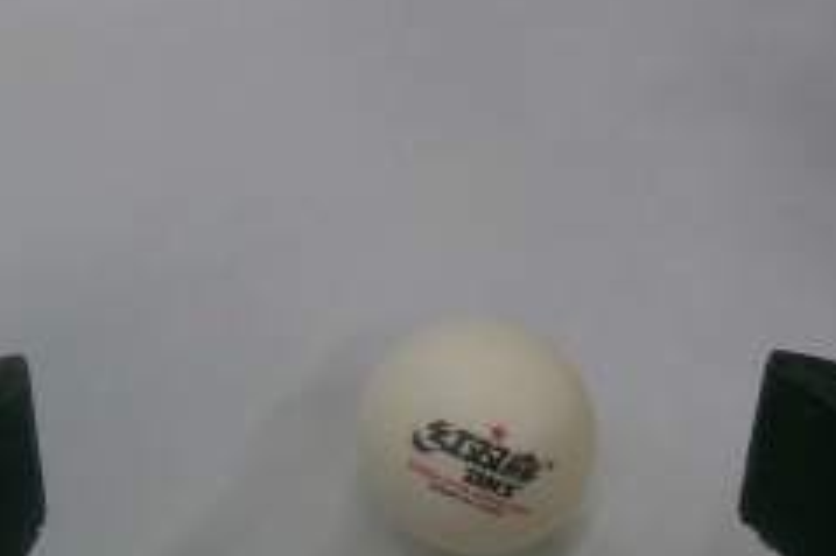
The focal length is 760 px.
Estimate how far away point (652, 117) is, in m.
0.242
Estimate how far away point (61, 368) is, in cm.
15.5
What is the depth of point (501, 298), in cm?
18.2
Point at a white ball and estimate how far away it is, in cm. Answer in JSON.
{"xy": [477, 410], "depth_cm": 11.2}
